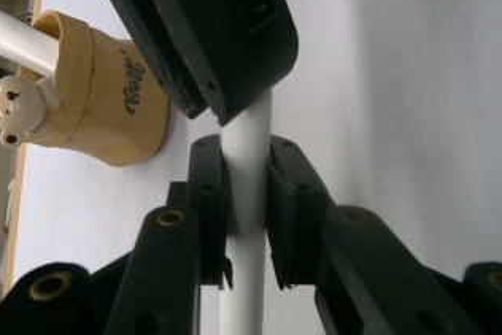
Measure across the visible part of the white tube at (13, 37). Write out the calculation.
Actual span ~ 2.3 cm
Endpoints: (4, 56), (22, 20)
Span in pixels = sqrt((22 - 4)**2 + (56 - 20)**2) = 40 px
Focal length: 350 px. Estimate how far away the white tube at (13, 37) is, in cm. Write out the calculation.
Distance from the camera = focal length * actual span / span in pixels = 350 * 2.3 / 40 = 20.1 cm
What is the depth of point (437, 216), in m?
0.119
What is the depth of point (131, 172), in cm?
25.2
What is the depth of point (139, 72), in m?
0.210
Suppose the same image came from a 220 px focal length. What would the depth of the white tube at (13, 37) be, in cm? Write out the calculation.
Distance from the camera = focal length * actual span / span in pixels = 220 * 2.3 / 40 = 12.6 cm
